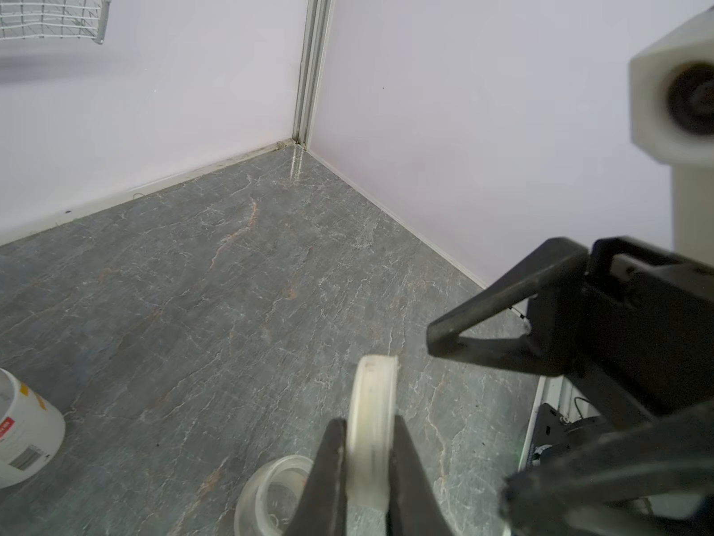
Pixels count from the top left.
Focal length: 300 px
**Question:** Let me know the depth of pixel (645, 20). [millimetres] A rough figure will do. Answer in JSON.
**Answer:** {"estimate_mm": 383}

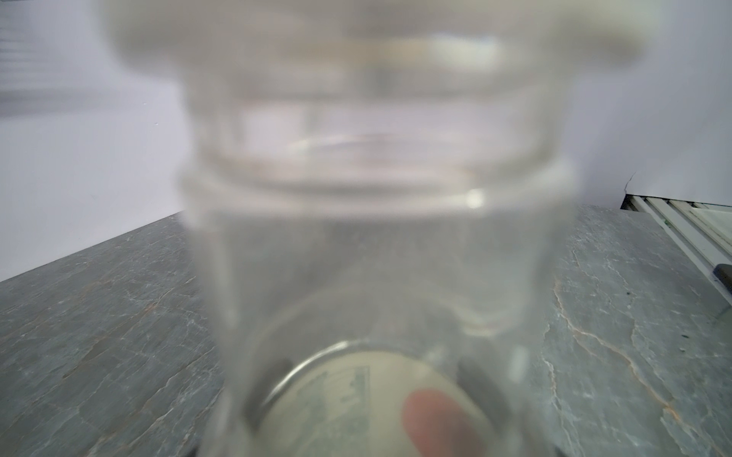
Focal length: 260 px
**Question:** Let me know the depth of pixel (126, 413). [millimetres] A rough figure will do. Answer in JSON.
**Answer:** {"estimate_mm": 173}

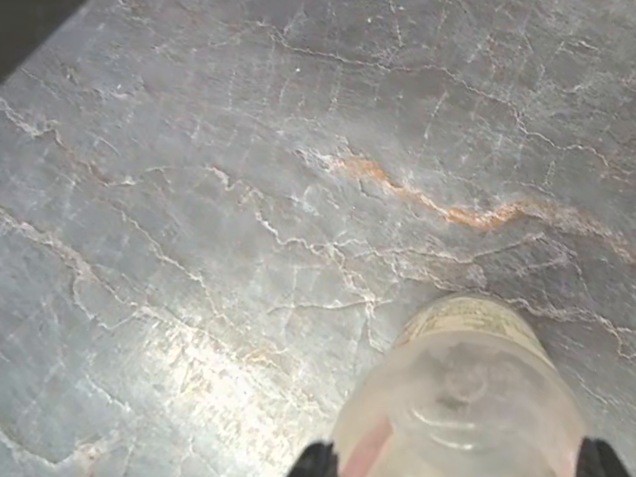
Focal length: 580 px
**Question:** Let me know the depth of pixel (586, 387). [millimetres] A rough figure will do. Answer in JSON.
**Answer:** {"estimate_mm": 234}

